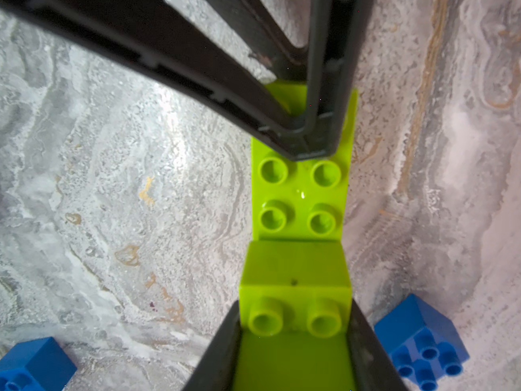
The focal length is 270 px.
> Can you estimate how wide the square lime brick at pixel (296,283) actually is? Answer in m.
Approx. 0.032 m
